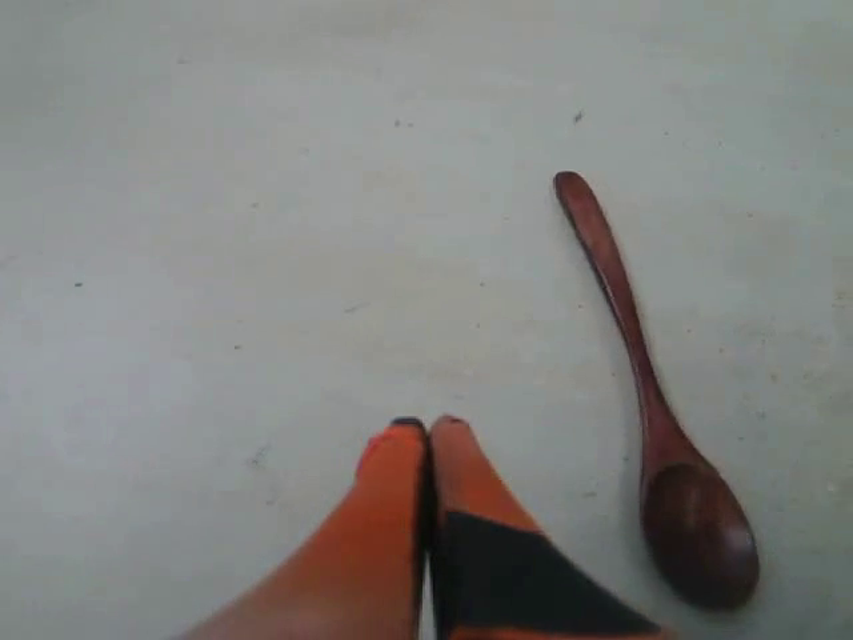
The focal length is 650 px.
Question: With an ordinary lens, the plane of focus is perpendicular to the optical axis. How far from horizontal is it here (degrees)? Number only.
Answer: 17

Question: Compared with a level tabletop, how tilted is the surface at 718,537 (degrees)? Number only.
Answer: 12

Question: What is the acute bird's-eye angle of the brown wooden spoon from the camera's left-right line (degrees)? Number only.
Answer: 71

